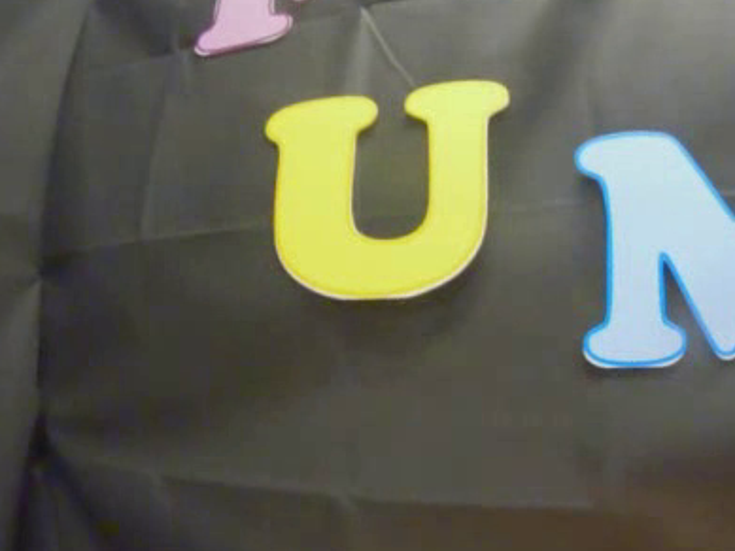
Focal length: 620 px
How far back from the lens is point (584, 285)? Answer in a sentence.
Looking through the camera, point (584, 285) is about 69.1 cm away.
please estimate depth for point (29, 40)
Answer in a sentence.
Relative to the camera, point (29, 40) sits at a depth of 106.5 cm.
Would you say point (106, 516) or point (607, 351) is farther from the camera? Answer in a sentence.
Looking at point (106, 516) and point (607, 351), the one further back is point (106, 516).
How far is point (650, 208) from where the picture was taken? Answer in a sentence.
Point (650, 208) appears at a camera distance of 67.1 cm.
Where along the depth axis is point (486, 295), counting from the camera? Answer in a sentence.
The camera sees point (486, 295) at a depth of 73.4 cm.
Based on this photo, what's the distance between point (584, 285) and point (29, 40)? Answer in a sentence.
The direct distance between point (584, 285) and point (29, 40) works out to 122.9 cm.
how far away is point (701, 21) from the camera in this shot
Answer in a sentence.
Relative to the camera, point (701, 21) sits at a depth of 70.2 cm.
